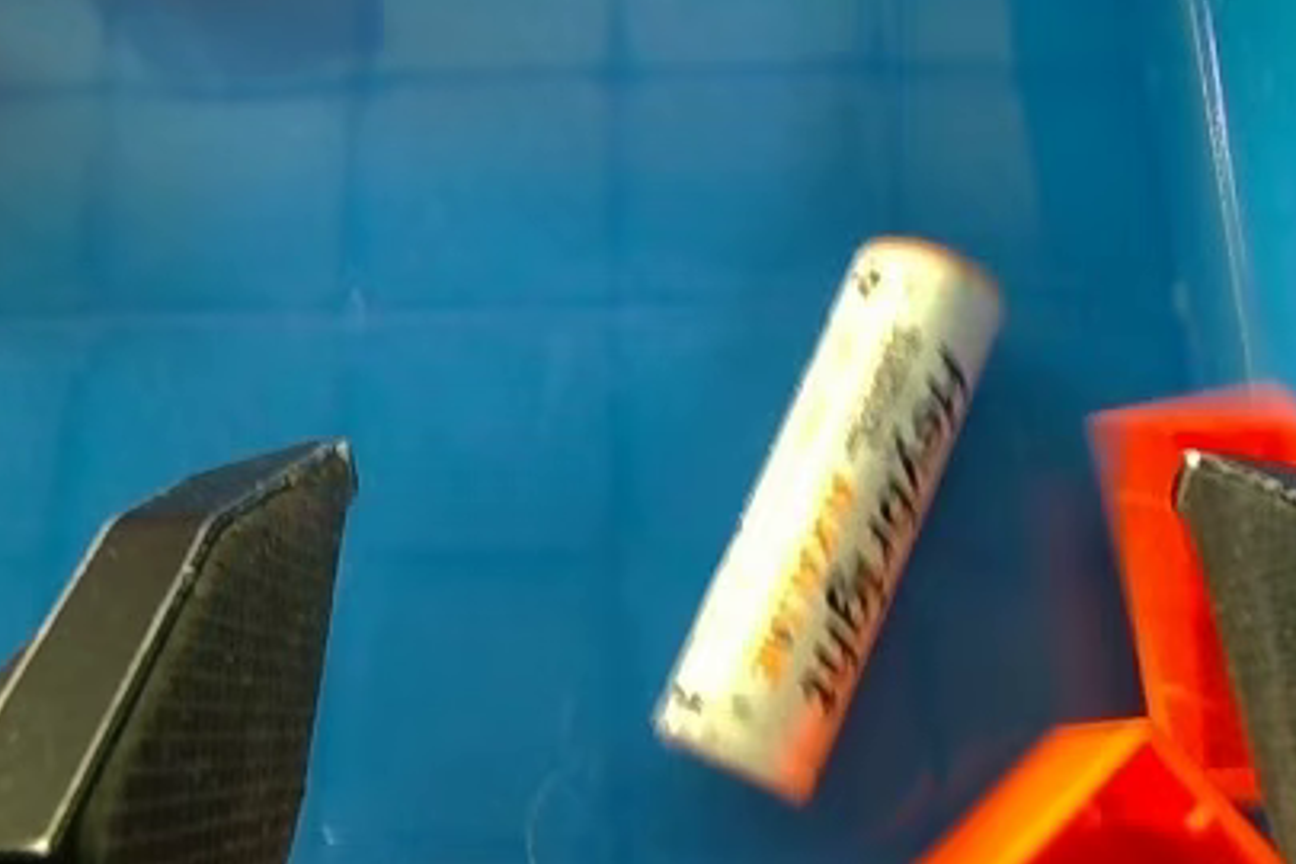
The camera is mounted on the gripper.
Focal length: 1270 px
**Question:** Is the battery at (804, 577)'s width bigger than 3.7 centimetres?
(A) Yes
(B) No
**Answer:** B

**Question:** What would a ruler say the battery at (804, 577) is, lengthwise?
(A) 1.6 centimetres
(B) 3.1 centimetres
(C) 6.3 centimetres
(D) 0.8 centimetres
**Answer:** C

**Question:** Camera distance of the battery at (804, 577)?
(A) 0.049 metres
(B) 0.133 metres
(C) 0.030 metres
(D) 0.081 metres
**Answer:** B

